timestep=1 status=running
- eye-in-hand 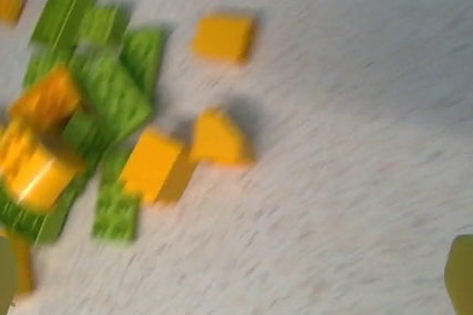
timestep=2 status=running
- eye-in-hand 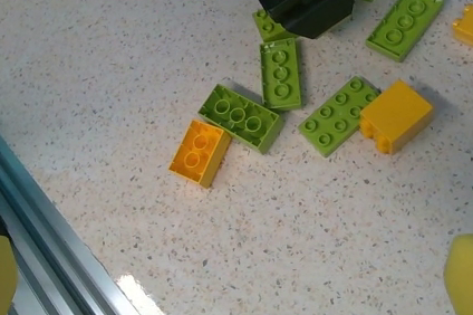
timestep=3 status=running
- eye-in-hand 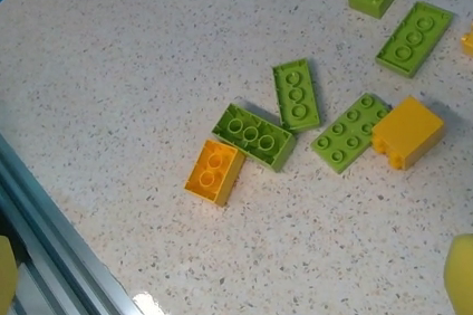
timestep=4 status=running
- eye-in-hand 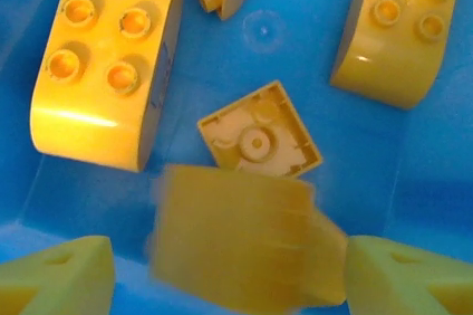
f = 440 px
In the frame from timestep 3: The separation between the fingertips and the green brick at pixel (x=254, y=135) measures 27.9 cm.
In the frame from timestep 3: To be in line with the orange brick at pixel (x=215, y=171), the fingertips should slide 0.8 cm left.
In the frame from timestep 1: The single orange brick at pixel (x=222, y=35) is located 22.7 cm from the end effector's fingertips.
